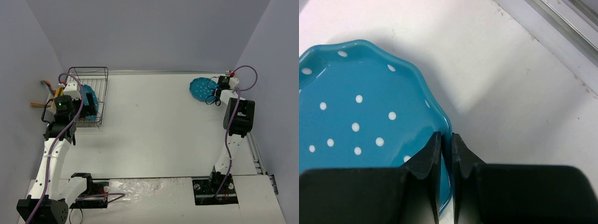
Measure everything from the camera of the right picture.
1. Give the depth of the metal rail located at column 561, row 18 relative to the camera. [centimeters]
14.0
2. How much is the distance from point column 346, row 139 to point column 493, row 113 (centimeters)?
13.8
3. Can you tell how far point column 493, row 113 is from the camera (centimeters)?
14.9
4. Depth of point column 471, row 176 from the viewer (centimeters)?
4.1
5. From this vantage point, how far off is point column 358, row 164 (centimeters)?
17.2
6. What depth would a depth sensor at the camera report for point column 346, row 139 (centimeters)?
17.4
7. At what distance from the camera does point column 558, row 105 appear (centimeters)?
13.9
